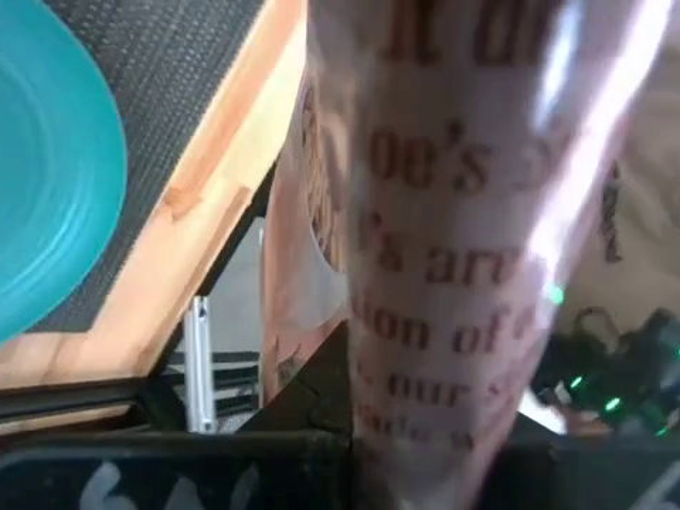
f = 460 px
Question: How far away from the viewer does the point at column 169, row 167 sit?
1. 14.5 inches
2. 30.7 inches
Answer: 1

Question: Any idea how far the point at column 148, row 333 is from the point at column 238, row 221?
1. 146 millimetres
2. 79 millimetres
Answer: 1

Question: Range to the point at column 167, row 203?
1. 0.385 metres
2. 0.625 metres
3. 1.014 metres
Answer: 1

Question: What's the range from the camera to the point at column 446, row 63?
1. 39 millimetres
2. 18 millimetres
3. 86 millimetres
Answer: 1

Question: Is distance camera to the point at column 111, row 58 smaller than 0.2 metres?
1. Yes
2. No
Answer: 2

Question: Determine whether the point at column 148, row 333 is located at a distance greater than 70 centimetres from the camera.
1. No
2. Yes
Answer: 1

